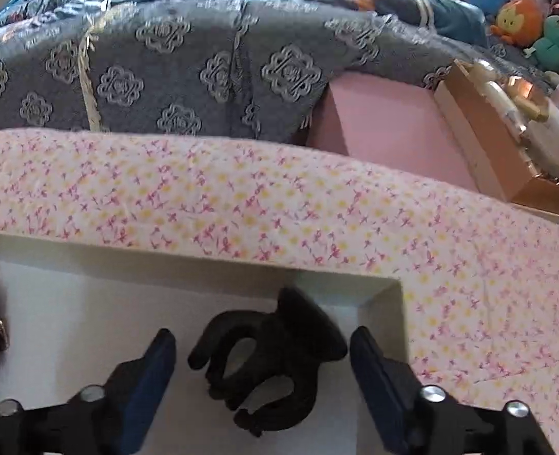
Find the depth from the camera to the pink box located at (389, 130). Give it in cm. 36.6 centimetres.
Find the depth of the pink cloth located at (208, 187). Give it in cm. 17.4 centimetres.
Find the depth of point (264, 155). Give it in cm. 19.2 centimetres.
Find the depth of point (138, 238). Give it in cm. 15.2 centimetres.
